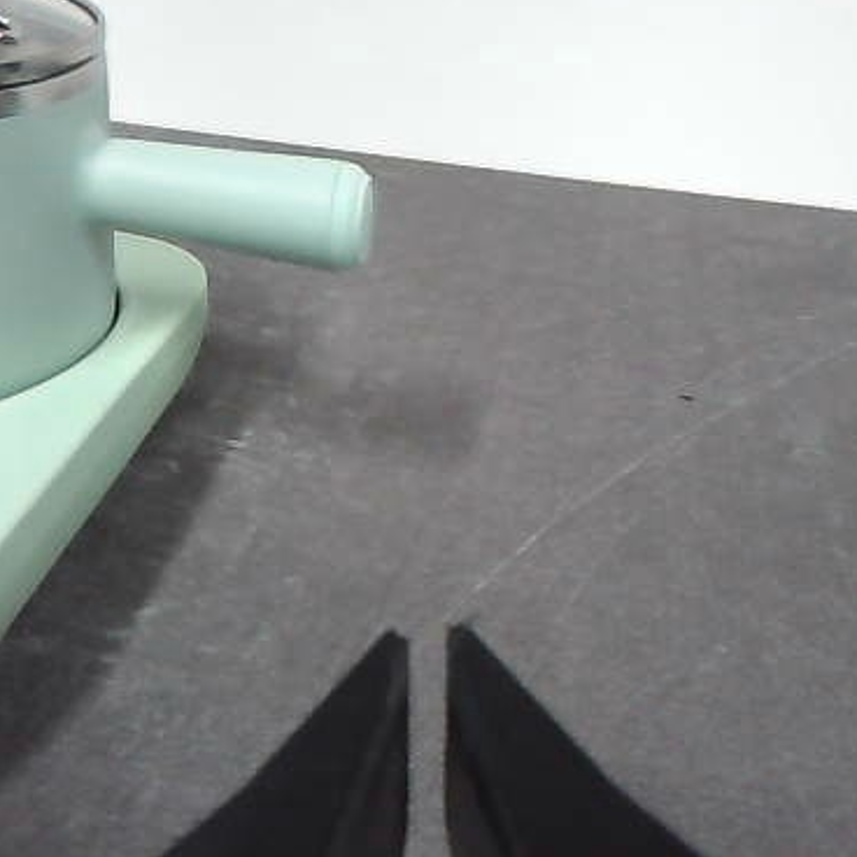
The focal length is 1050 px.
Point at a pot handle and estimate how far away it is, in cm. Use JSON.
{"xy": [294, 208], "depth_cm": 29.5}
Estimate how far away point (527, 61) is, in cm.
68.3
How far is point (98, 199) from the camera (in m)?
0.303
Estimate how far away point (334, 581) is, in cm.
33.1
